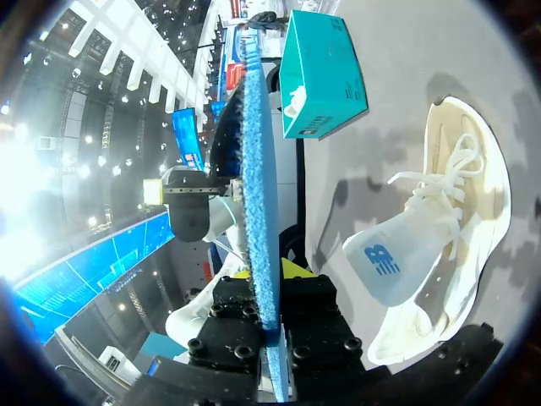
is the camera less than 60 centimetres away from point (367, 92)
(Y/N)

Y.

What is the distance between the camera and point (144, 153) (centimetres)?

452.8 centimetres from the camera.

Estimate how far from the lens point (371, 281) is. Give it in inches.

The depth is 3.6 inches.

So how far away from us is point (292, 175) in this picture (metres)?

About 2.660 metres.

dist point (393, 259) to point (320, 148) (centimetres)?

That's roughly 62.0 centimetres.

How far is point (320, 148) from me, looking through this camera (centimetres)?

Somewhere near 66.0 centimetres.

